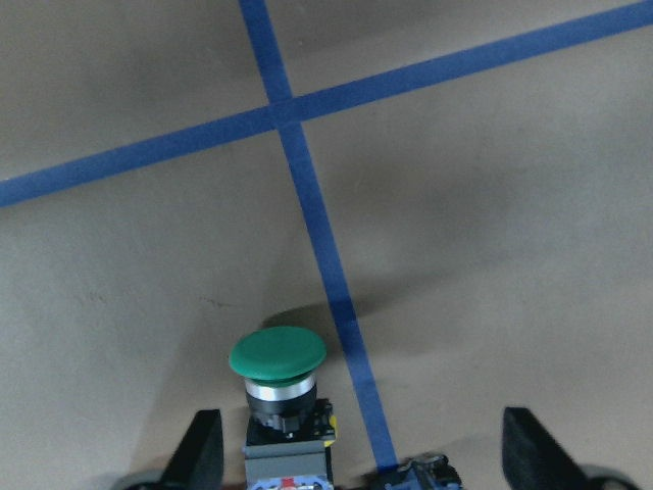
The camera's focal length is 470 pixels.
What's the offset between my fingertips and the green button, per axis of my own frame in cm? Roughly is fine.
left by 3 cm, up by 1 cm, forward by 3 cm
